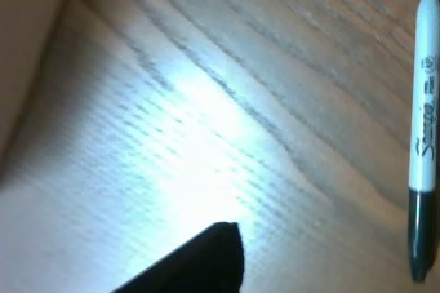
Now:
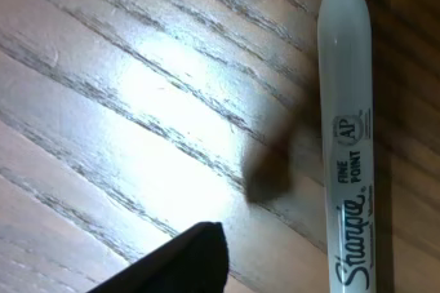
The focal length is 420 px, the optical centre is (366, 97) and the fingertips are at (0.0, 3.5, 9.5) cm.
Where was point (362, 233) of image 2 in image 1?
[432, 124]
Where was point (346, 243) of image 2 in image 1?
[423, 129]
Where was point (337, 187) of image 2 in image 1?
[421, 96]
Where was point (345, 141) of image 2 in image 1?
[427, 70]
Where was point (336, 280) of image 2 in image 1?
[415, 153]
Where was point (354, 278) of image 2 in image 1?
[426, 151]
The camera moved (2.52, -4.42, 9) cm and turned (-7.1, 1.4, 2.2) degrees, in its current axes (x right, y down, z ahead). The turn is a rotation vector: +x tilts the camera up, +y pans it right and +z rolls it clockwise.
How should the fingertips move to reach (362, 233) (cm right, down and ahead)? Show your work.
Same point in image 1: (432, 124)
Lens distortion: small
Corrected for the turn = (432, 124) rotated by (7.1, -1.4, -2.2) degrees = (422, 70)
Disparity in y = 70 - 233 = -163 px
Pixels from centre = 70 - 97 = -27 px
Depth = (focal length * move down - pixels from centre * move ahead) / disparity = (420 * (-4.42) - (-27) * 9) / (-163) = (-1856.4 - (-243)) / (-163) = -1613.4 / (-163) = 9.9 cm
Right of the camera = (x - centre x) * depth / focal length = (362 - 366) * 9.9 / 420 = -0.1 cm
Down from the camera = (y - centre y) * depth / focal length = (233 - 97) * 9.9 / 420 = 3.2 cm
Offset = (right, down, depth) - fingertips = (-0.1, 3.2, 9.9) - (0.0, 3.5, 9.5) = (-0.1, -0.3, 0.4) cm
Is that point where the fingertips would close? maybe
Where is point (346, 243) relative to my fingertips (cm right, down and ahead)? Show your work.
Same point in image 1: (423, 129)
Lens distortion: small
Corrected for the turn = (423, 129) rotated by (7.1, -1.4, -2.2) degrees = (413, 75)
Disparity in y = 75 - 243 = -168 px
Pixels from centre = 75 - 97 = -22 px
Depth = (focal length * move down - pixels from centre * move ahead) / disparity = (420 * (-4.42) - (-22) * 9) / (-168) = (-1856.4 - (-198)) / (-168) = -1658.4 / (-168) = 9.9 cm
Right of the camera = (x - centre x) * depth / focal length = (346 - 366) * 9.9 / 420 = -0.5 cm
Down from the camera = (y - centre y) * depth / focal length = (243 - 97) * 9.9 / 420 = 3.4 cm
Offset = (right, down, depth) - fingertips = (-0.5, 3.4, 9.9) - (0.0, 3.5, 9.5) = (-0.5, -0.1, 0.4) cm
Is that point where the fingertips would close? yes
